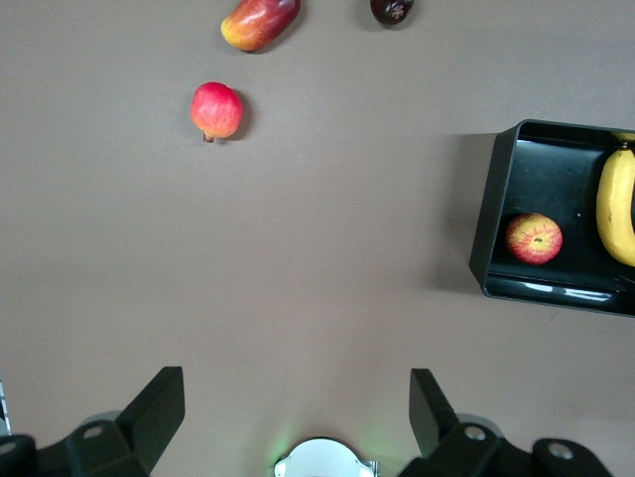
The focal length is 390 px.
To be placed on the apple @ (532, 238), does the box @ (546, 166) have to go down or up in the frame?
down
Does the apple come in wider than 54 mm?
Yes.
which way must the box @ (546, 166) travel sideways to end up centred in the photo?
left
Relative to the banana @ (613, 201), how far left/right, up/down and forward/back is the box @ (546, 166), using the camera's directions? Give it in mm. Count right and down and forward as positive.
(-78, -57, 35)
